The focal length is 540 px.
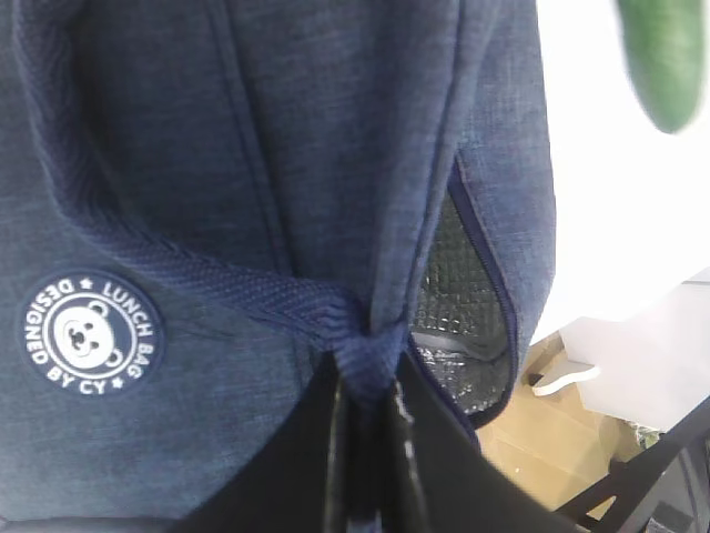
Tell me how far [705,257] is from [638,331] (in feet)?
2.856

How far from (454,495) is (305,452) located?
0.024 meters

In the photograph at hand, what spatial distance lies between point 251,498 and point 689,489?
55.4 cm

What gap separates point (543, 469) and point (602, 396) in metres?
0.257

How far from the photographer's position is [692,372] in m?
1.218

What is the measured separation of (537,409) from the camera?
1496 mm

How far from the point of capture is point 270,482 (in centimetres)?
7.6

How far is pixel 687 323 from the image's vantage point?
3.823 ft

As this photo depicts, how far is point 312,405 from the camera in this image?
0.320 feet

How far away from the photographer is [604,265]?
0.426 meters

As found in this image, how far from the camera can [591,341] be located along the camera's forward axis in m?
1.417

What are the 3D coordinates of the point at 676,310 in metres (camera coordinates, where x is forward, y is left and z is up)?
(1.173, -0.684, -0.133)

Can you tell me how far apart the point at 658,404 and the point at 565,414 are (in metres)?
0.267

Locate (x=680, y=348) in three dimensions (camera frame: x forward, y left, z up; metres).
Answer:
(1.210, -0.715, -0.220)

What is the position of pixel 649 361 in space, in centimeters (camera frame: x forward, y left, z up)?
(130.0, -69.5, -26.8)

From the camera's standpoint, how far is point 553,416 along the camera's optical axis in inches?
60.11

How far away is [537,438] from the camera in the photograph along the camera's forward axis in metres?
1.499
